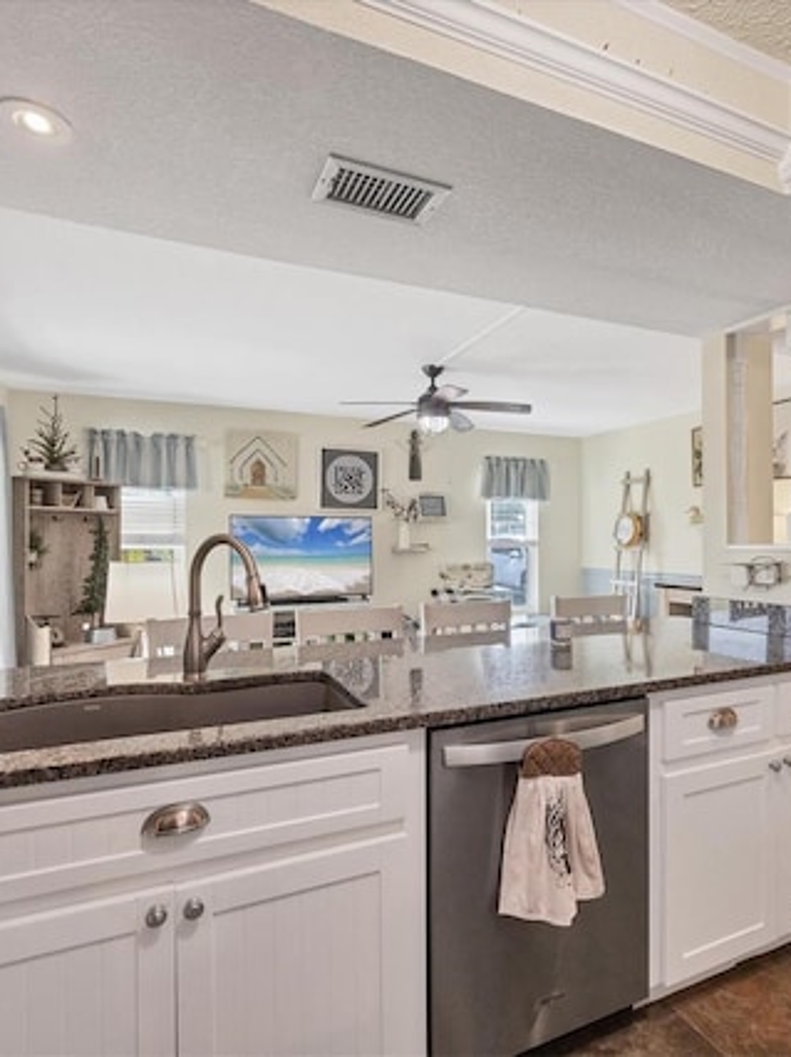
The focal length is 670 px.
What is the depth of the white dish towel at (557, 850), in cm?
147.9
